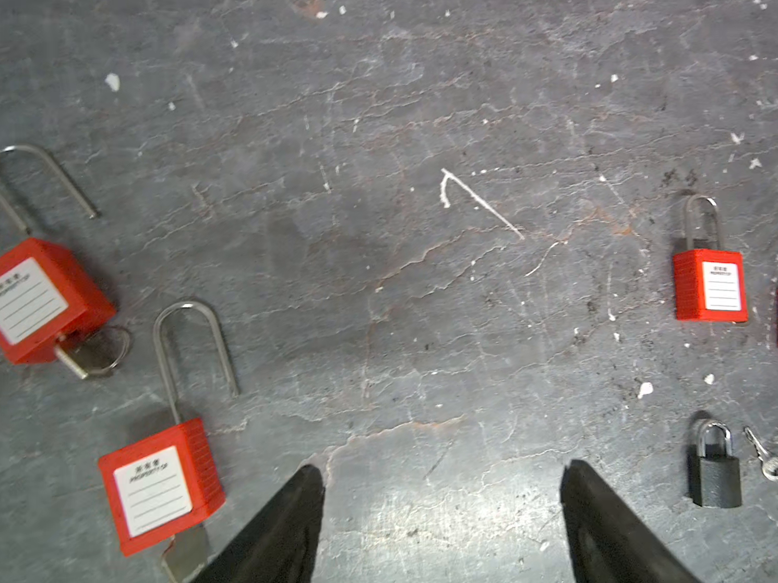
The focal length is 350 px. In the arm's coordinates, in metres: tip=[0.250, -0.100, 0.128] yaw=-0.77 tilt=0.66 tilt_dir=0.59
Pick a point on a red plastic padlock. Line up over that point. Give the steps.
Red plastic padlock: at (159, 487)
Spot straight below the gripper: (405, 416)
Offset right in the picture ≈ -0.118 m
Offset up in the picture ≈ -0.024 m
Picture right, in the arm's axes = (cos(yaw), sin(yaw)) = (cos(-0.77), sin(-0.77)) = (0.718, -0.696)
Picture up, in the arm's axes = (-sin(yaw), cos(yaw)) = (0.696, 0.718)
Move = offset right × picture right + offset up × picture up = -0.118 × (0.718, -0.696) + (-0.024) × (0.696, 0.718) = (-0.101, 0.065) m
New position = tip + move = (0.250, -0.100) + (-0.101, 0.065) = (0.149, -0.035) m
Distance to move = √((-0.101)² + 0.065²) = 0.120 m
Lined up to begin with (within 0.02 m)? 0.120 ≥ 0.02, so no
